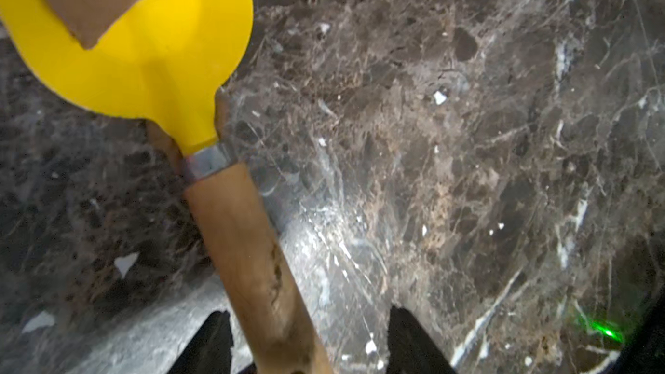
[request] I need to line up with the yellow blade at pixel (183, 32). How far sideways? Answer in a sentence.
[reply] Lining my fingers up with the yellow blade at pixel (183, 32) takes a sideways move of 4.2 centimeters to the left.
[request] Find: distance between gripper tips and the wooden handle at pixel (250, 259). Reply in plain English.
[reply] Straight-line range from the fingertips to the wooden handle at pixel (250, 259): 2.3 centimeters.
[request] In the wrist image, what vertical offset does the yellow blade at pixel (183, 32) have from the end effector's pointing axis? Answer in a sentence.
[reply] In the tool frame, the up-or-down offset from the tool line to the yellow blade at pixel (183, 32) is 6.8 centimeters up.
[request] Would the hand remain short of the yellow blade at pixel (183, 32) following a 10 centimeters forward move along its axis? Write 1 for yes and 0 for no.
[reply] 0
